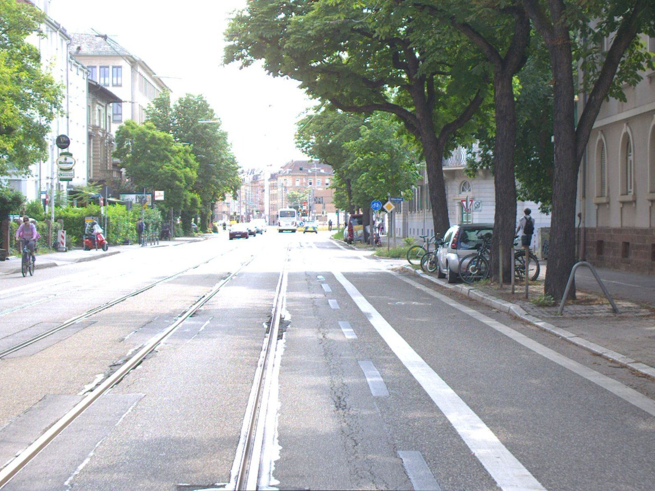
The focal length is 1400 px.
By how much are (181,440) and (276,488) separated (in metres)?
1.77

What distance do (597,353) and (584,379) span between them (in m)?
2.86

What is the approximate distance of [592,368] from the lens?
1503 centimetres

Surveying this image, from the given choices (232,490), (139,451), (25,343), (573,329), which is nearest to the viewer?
(232,490)

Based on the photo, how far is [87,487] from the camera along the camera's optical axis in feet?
26.4

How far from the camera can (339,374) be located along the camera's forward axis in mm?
13892

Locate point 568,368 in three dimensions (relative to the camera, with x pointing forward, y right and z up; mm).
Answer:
(14903, 2552, -1296)

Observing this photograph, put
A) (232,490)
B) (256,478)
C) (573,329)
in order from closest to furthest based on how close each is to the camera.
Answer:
(232,490) → (256,478) → (573,329)

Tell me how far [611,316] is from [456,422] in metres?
11.8

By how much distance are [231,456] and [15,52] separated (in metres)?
39.0

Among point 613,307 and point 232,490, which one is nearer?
point 232,490

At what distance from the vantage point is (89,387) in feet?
41.9

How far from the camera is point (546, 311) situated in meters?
22.9

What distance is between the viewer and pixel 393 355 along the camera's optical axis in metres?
15.8

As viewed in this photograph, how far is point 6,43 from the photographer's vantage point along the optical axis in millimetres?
46233

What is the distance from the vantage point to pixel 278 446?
31.3 feet

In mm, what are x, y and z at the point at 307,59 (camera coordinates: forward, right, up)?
(42929, -613, 5654)

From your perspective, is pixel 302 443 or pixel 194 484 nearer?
pixel 194 484

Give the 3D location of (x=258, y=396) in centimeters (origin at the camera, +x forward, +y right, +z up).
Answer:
(1207, -59, -129)

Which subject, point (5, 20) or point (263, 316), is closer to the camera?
point (263, 316)

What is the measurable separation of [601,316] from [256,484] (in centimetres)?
1445

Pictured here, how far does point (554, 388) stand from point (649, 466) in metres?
4.02

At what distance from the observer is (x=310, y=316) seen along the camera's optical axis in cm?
2194
